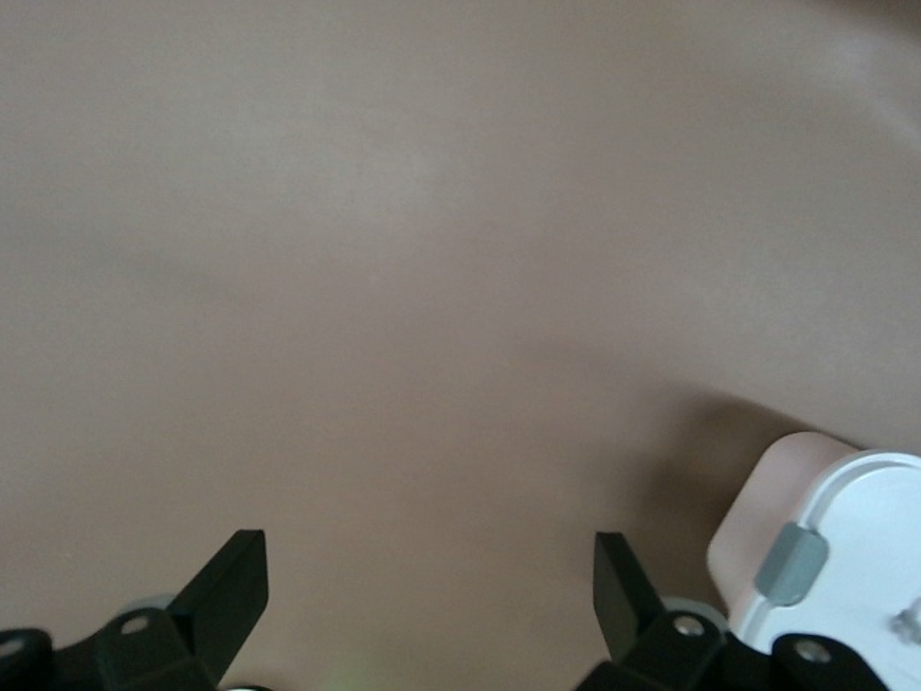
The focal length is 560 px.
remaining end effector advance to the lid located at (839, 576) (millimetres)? Looking down the gripper's axis, the fingertips are behind the lid located at (839, 576) by 272 millimetres.
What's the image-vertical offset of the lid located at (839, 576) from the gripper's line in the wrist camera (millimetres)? In the tool frame, the up-or-down offset from the tool line to the lid located at (839, 576) is 144 millimetres down.
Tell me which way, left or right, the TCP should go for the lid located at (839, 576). The lateral correction needed for the lid located at (839, 576) is to the right.
